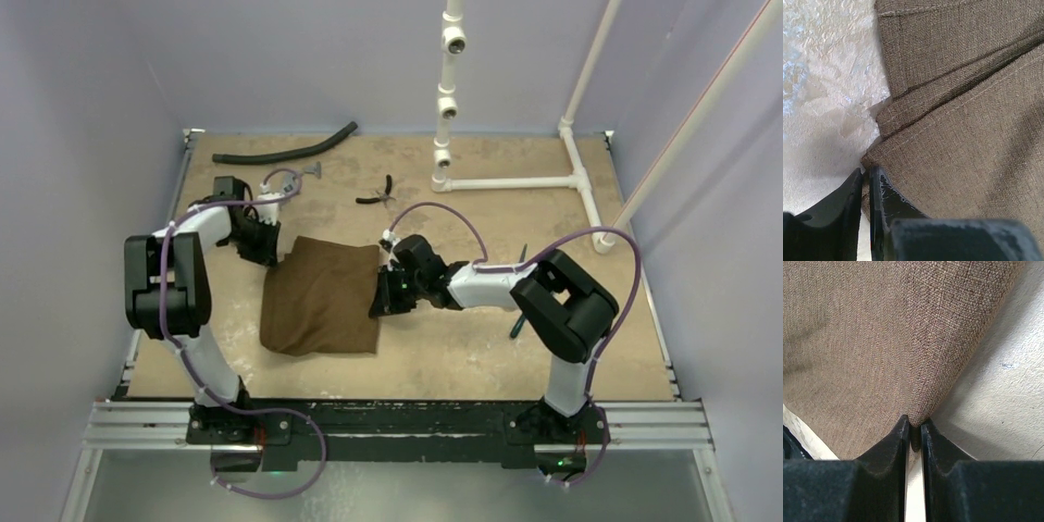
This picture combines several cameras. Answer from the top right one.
hand lateral shift for the napkin seen at 1001,136: 89 millimeters to the right
forward TCP travel left to the napkin seen at 1001,136: 23 millimeters
